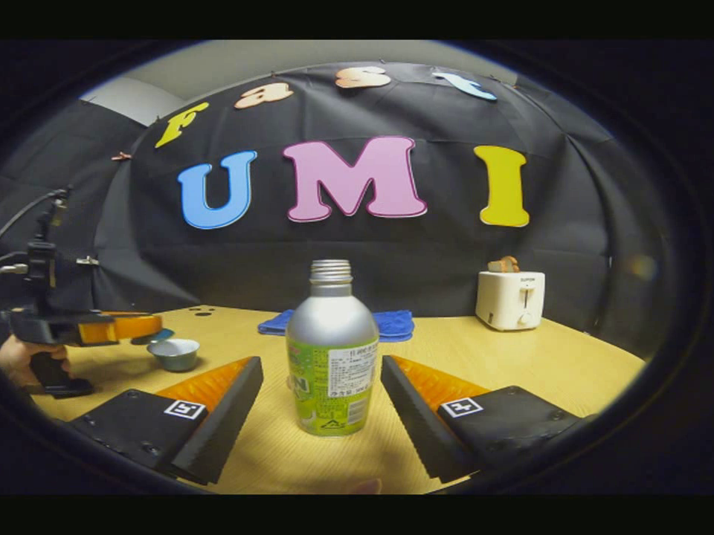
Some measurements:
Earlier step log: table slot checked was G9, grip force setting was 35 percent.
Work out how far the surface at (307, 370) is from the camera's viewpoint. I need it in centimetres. Roughly 15.4 centimeters
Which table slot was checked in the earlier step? Slot G9
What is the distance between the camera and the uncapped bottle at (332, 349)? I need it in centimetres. Roughly 15.0 centimeters
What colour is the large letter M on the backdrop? The large letter M is pink.
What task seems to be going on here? The gripper seems to be about to grasp the bottle standing between its open jaws.
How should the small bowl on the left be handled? Grip it gently and keep it level.
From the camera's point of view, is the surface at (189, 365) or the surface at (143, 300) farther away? The surface at (143, 300)
